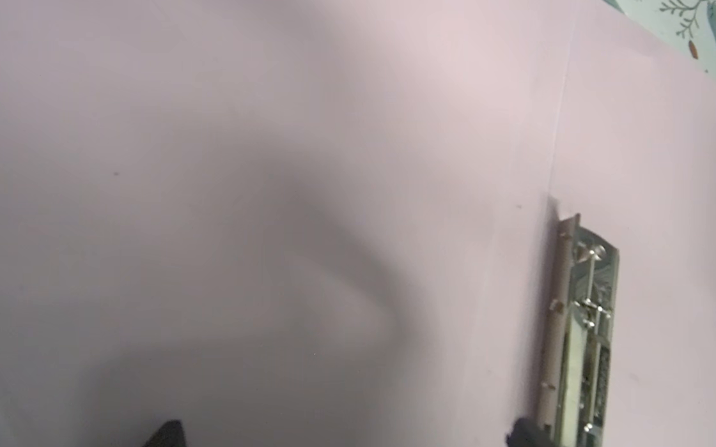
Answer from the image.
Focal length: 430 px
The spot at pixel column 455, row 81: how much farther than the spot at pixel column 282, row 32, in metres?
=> Around 0.023 m.
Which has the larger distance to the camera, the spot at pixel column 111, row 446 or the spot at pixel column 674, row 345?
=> The spot at pixel column 674, row 345.
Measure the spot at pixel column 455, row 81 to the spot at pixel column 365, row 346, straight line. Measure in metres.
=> Around 0.088 m.
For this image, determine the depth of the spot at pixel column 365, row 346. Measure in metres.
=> Around 0.122 m.
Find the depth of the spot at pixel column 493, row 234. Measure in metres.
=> Around 0.145 m.
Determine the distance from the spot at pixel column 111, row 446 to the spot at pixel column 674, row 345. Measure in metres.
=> Around 0.188 m.
